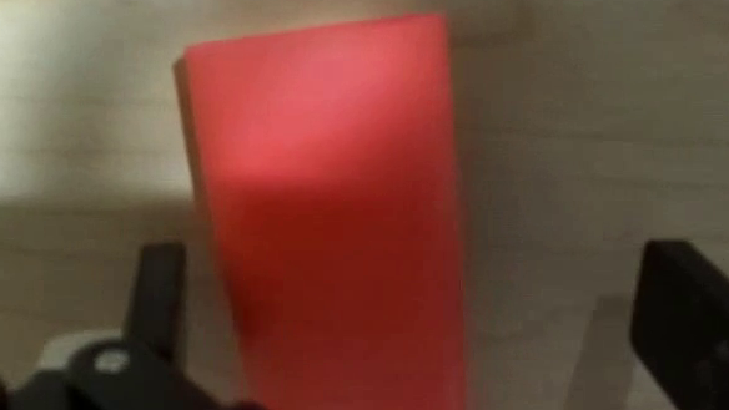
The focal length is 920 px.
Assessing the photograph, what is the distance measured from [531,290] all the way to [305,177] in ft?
0.17

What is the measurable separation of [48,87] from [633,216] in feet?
0.36

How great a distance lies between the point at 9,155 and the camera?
159 mm

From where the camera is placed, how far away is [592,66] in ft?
0.56

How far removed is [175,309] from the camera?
0.430 feet

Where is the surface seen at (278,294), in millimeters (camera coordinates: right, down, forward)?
(-15, 16, 158)

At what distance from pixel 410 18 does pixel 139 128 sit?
0.169ft

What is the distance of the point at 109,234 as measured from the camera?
0.541 feet

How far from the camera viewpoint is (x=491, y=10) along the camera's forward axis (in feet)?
0.54

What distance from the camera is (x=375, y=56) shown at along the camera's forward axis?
0.491ft

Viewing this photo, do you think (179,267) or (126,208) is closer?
(179,267)

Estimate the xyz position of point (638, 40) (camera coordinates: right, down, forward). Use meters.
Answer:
(0.048, -0.029, 0.169)

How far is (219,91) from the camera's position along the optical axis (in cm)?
15.2

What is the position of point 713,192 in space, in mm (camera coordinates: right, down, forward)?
(63, -2, 178)

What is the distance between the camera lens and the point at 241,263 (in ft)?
0.52

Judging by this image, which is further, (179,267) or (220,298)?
(220,298)

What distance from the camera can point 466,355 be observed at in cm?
18.0

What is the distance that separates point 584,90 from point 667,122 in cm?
1.7

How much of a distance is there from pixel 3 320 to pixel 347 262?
6.7 centimetres
